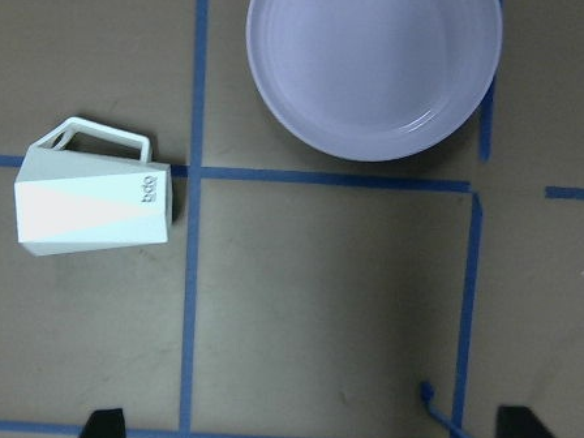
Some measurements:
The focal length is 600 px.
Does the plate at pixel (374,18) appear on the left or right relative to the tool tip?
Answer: right
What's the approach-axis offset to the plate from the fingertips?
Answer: ~35 centimeters
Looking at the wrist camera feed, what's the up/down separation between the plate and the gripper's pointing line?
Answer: 17 centimeters up
